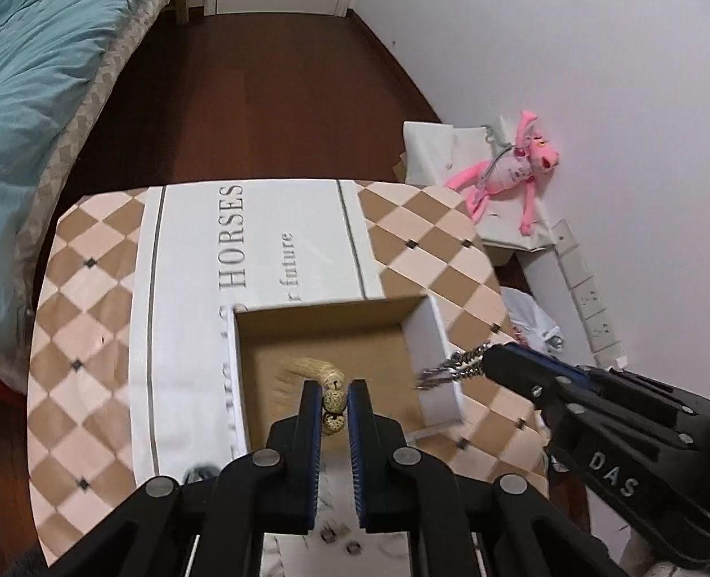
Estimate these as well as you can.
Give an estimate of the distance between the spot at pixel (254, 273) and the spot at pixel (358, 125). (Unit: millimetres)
1079 mm.
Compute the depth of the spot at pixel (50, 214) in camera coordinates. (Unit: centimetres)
36.7 cm.
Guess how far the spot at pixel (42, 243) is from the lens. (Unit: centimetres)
35.4 cm.
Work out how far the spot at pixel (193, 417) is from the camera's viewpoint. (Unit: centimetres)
27.4 cm.
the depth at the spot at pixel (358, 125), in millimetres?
1232 mm.
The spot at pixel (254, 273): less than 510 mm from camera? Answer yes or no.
Yes.
